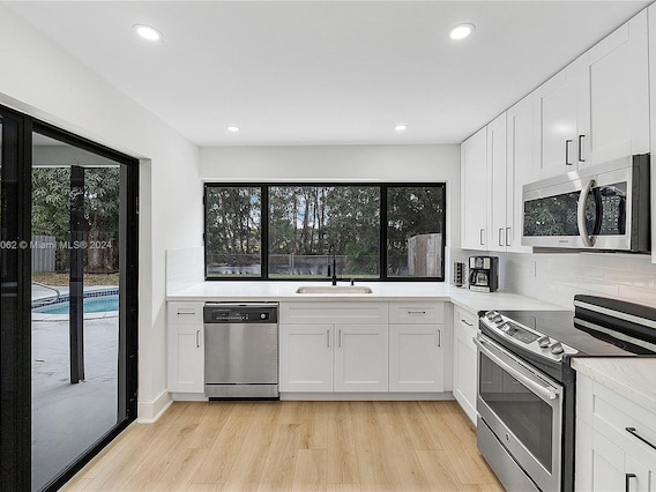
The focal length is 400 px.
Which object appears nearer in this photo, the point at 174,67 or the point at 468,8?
the point at 468,8

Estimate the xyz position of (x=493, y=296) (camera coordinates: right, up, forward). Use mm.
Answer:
(1341, -407, 3199)

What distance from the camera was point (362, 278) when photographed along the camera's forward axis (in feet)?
13.8

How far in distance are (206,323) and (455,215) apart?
255cm

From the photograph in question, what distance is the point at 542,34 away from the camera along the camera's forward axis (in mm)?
1815

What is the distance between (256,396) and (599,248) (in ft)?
8.82

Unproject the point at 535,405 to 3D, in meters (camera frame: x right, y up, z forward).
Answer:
(0.95, -0.74, 1.81)

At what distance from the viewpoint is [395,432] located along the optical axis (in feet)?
9.23

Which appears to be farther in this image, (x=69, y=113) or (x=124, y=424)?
(x=124, y=424)

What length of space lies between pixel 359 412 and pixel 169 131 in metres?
2.74

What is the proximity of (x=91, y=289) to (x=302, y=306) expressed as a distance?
1506 millimetres

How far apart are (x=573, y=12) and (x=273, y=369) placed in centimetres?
298

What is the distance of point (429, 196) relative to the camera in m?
4.16

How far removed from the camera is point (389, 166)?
3952 mm

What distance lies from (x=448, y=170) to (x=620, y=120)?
222 centimetres

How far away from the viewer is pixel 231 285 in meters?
3.98

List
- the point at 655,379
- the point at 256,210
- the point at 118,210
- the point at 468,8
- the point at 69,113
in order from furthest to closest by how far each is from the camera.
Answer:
the point at 256,210
the point at 118,210
the point at 69,113
the point at 468,8
the point at 655,379

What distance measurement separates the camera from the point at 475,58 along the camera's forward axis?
6.76ft

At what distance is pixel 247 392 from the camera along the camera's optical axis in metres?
3.31

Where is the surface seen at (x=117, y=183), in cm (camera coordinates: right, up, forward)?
(-148, 44, 283)

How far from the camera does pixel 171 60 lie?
2103mm

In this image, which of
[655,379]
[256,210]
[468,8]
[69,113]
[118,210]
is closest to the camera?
[655,379]

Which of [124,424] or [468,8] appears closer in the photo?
[468,8]
